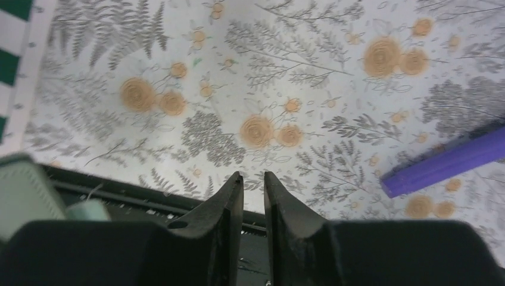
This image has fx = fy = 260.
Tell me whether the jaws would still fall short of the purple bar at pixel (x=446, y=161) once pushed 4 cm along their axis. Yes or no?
Yes
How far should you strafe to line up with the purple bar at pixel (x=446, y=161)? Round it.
24 cm to the right
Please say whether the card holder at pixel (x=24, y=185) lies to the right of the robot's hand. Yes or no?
No
